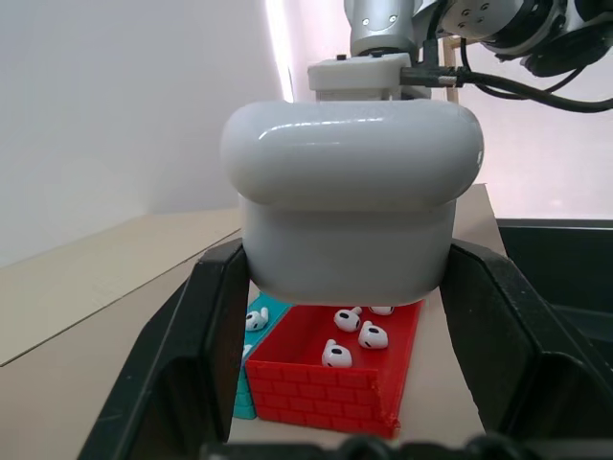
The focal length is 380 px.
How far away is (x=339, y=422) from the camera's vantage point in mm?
179

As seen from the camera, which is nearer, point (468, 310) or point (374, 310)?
point (468, 310)

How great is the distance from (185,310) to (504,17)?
0.315 metres

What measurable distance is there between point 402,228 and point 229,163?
3.9 centimetres

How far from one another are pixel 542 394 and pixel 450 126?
4.8 centimetres

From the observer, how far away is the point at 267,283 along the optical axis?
0.092 metres

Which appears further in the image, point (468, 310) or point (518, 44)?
point (518, 44)

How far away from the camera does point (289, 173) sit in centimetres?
7.0

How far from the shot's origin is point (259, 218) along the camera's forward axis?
0.084 meters

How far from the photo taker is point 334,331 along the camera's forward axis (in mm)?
271

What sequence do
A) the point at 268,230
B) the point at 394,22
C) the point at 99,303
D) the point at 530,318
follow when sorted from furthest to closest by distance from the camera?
1. the point at 99,303
2. the point at 394,22
3. the point at 268,230
4. the point at 530,318

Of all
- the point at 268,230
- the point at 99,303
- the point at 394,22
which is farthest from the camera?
the point at 99,303

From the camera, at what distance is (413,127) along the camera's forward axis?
2.68 inches

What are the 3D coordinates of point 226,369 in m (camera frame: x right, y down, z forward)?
(-0.015, 0.025, 0.069)

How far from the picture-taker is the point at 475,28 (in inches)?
10.92

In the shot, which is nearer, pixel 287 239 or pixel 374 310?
pixel 287 239

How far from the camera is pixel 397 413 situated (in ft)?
0.585

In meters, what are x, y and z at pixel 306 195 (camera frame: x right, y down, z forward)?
(0.000, -0.007, 0.074)

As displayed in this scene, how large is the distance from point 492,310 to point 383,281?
0.026 m

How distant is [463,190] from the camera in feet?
0.244

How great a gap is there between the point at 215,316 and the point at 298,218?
1.11 inches

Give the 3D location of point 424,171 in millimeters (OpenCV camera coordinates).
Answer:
(22, -11, 70)
